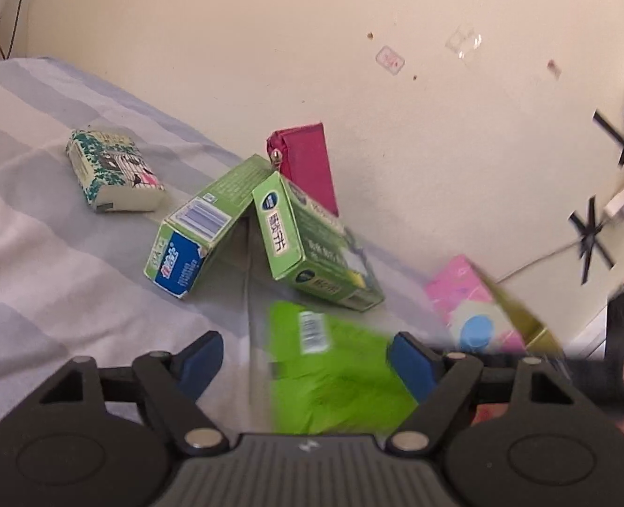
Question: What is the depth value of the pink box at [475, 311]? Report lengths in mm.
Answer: 354 millimeters

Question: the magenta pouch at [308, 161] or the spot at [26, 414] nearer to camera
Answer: the spot at [26, 414]

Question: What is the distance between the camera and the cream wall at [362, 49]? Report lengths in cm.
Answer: 35.8 centimeters

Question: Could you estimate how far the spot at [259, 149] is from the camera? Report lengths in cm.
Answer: 42.0 centimeters

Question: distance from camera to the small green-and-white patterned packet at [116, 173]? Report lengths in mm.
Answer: 200 millimeters

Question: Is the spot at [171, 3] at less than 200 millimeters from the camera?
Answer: nope

